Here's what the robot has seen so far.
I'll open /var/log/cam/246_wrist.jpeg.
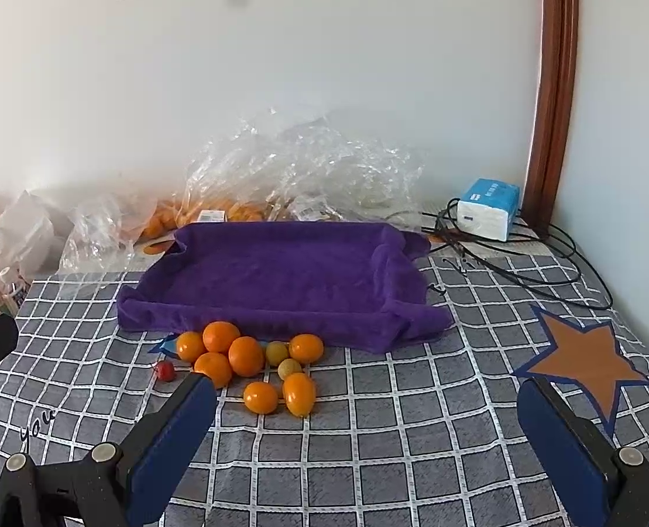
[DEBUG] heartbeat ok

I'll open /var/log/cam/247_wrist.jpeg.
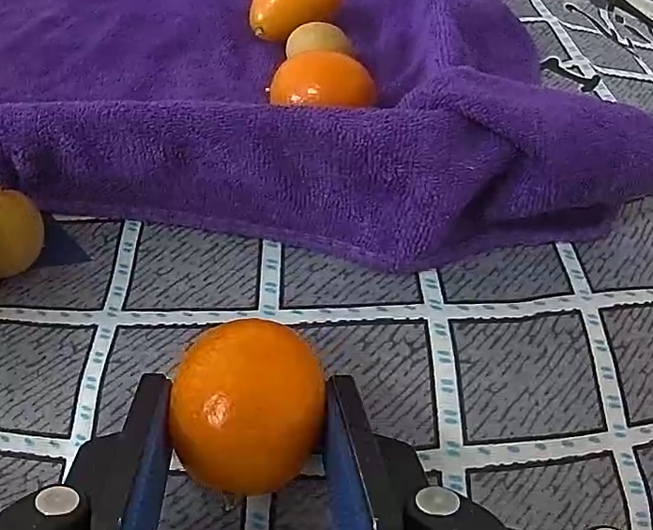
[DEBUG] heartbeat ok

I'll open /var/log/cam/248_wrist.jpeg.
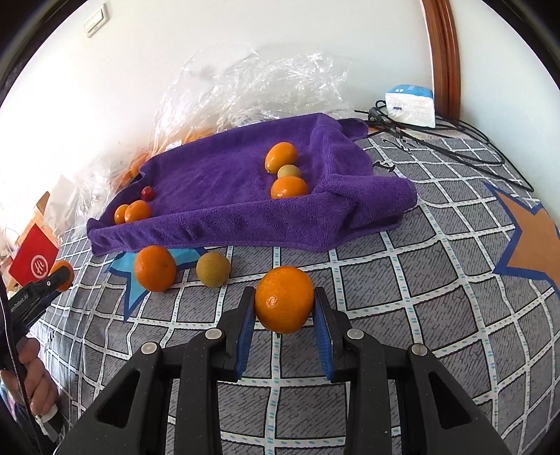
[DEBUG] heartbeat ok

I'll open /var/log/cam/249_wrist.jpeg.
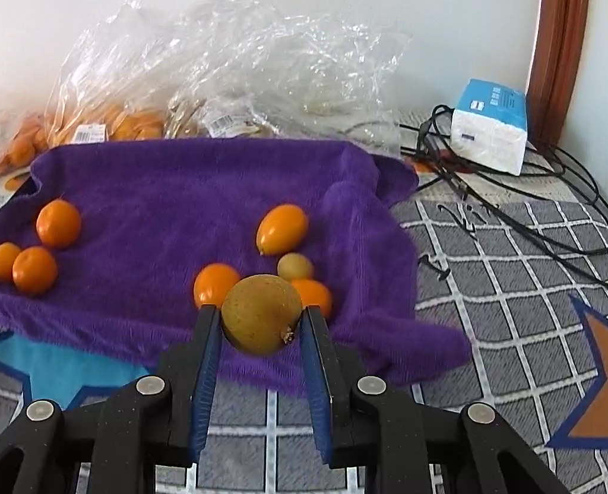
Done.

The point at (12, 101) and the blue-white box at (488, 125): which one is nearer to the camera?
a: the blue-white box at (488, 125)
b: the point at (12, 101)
a
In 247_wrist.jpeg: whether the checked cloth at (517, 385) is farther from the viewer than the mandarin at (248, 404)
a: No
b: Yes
b
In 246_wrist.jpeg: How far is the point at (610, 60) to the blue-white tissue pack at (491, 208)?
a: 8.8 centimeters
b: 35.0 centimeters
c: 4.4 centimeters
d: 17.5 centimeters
b
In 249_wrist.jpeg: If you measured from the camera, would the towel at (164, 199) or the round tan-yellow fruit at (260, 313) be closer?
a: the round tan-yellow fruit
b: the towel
a
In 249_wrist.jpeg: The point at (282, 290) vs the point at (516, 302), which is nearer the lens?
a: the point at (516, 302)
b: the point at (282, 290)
b
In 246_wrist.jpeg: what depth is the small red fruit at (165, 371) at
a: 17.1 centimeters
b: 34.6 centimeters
b
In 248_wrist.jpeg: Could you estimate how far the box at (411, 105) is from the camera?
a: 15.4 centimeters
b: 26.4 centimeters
b
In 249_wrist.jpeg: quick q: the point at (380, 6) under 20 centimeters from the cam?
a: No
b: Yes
a
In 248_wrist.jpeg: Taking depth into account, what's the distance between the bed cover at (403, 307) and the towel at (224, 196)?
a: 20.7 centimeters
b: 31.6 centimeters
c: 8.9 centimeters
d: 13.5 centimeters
a
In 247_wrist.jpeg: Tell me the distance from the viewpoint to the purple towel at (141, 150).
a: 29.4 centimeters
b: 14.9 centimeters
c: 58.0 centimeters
b
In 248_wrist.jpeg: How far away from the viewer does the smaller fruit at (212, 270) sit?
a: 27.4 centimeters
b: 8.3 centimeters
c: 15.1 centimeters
c
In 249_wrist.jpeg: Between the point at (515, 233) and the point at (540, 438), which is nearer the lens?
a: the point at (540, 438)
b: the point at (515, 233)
a
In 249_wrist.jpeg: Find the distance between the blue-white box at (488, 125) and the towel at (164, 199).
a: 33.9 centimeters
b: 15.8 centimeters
a
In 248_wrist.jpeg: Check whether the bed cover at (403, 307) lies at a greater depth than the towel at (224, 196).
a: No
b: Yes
a
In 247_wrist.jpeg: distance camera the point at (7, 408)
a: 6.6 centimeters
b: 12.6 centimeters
b
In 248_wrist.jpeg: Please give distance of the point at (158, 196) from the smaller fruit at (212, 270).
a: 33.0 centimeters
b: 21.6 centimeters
b
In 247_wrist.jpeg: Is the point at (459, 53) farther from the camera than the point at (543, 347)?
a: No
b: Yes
b
